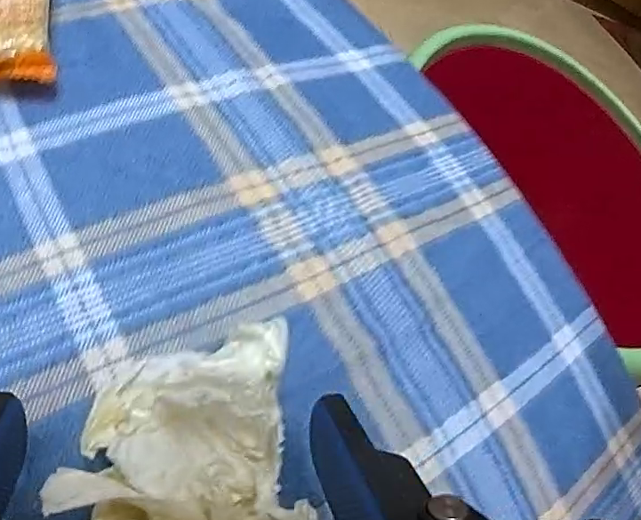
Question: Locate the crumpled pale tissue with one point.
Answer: (204, 497)

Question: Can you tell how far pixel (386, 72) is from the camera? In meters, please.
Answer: 0.245 metres

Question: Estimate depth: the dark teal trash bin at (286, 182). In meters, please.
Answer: I don't see any dark teal trash bin in this image.

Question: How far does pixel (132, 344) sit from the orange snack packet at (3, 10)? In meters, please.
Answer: 0.140 metres

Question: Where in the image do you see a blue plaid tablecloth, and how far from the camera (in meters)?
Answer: (180, 171), 0.178 metres

